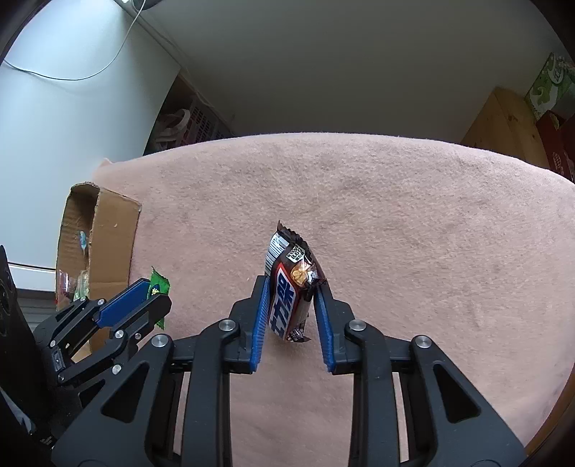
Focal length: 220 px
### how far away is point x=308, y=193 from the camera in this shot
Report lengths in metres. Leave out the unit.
0.169

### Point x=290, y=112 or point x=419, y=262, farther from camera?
point x=290, y=112

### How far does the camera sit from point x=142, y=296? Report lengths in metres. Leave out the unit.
0.147

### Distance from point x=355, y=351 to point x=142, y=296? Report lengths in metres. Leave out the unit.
0.165

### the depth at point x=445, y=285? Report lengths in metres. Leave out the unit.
0.128

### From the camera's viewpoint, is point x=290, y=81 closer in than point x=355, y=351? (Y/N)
N

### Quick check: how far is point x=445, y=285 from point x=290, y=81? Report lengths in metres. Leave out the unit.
0.674

